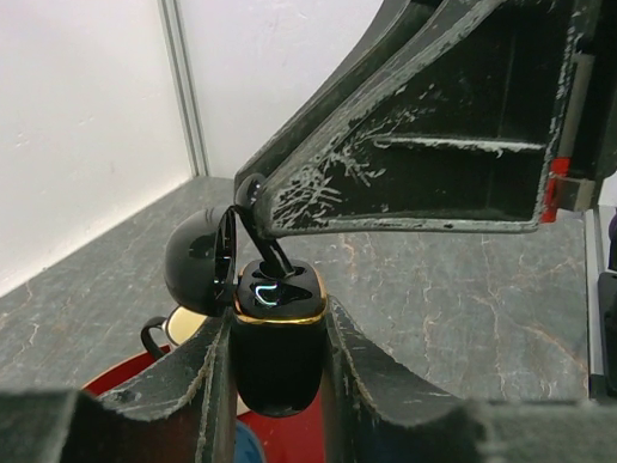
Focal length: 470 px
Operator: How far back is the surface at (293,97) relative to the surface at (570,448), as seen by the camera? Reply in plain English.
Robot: Depth-wise, the surface at (293,97) exceeds the surface at (570,448) by 82 centimeters.
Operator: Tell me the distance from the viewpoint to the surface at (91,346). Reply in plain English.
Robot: The surface at (91,346) appears at a camera distance of 52 centimeters.
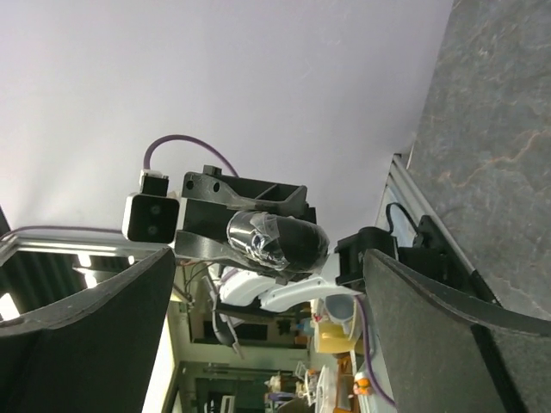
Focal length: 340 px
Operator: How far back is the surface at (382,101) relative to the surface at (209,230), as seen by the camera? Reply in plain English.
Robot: Depth-wise, the surface at (382,101) exceeds the surface at (209,230) by 39 centimeters.
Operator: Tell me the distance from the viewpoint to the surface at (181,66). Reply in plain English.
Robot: The surface at (181,66) appears at a camera distance of 63 centimeters.
